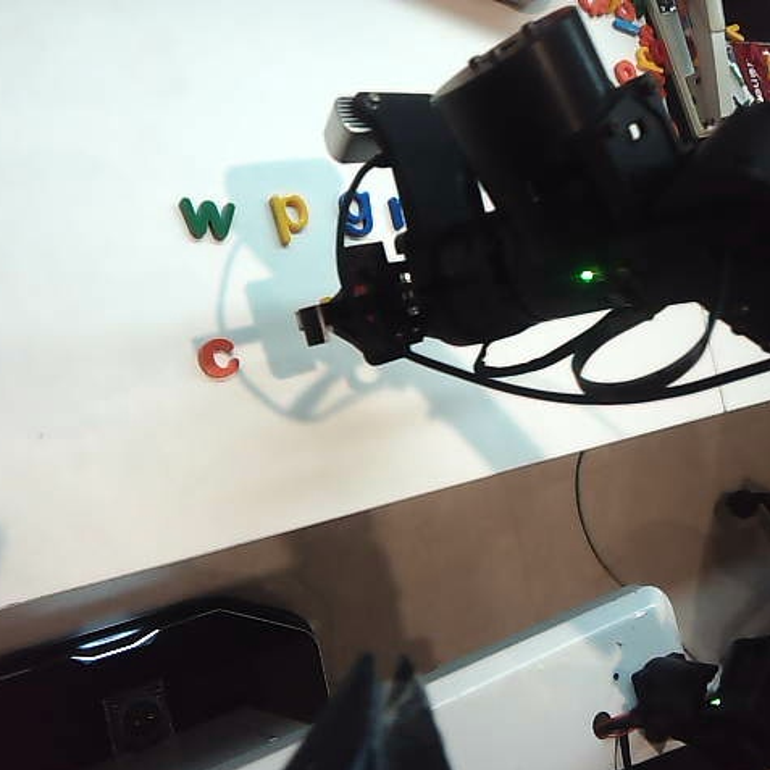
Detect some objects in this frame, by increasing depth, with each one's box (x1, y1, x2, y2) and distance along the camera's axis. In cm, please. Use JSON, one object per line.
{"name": "green letter w", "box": [179, 199, 234, 241], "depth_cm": 45.3}
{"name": "yellow letter p", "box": [270, 194, 308, 247], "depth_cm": 48.7}

